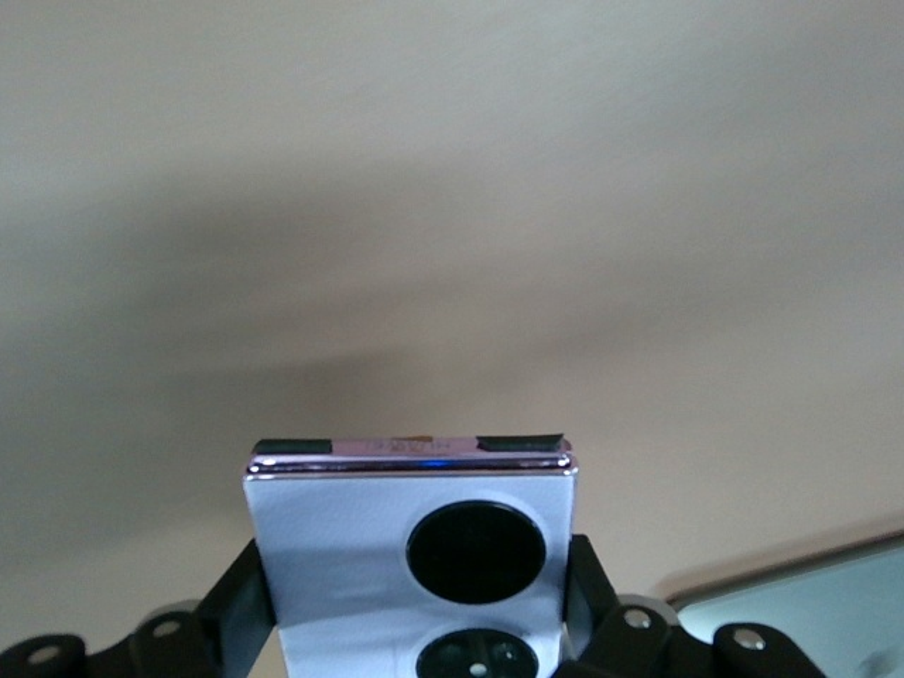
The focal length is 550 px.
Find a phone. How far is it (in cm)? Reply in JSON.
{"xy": [415, 551], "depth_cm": 12.8}
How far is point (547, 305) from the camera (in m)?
0.253
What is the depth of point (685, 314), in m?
0.266
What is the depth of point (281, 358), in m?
0.241
